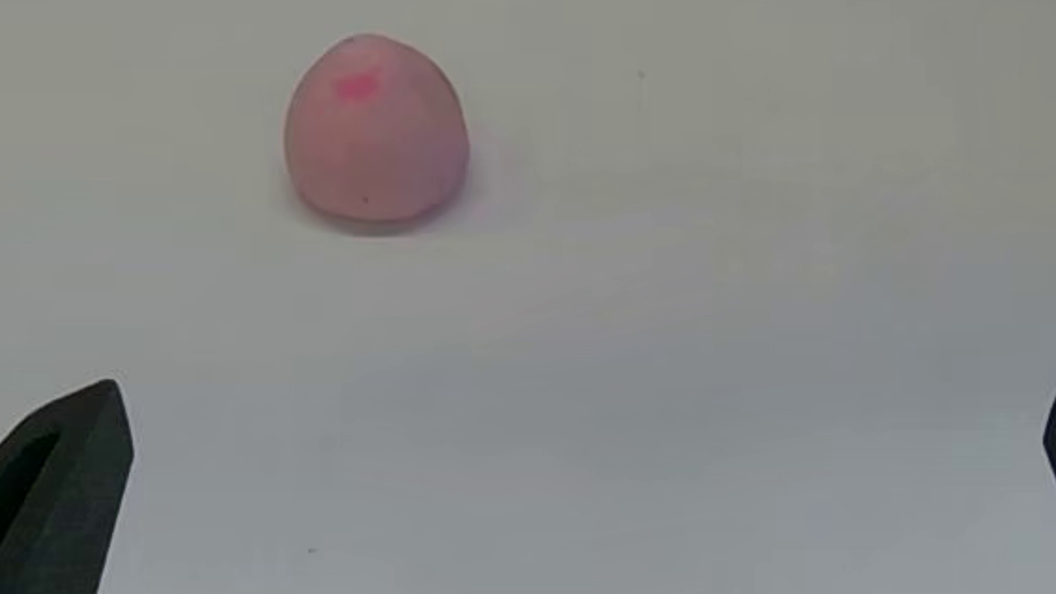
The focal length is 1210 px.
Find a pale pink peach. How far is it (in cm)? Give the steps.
Location: (376, 146)
Opposite edges: (376, 36), (376, 221)
Size in the image = 221 - 36 = 185 px
True size ≈ 5.9 cm
Distance = focal length · true size / size in the image = 1210 · 5.9 / 185 = 38.6 cm
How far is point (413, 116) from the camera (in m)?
0.386
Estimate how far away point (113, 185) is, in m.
0.427
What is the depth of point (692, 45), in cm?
48.0
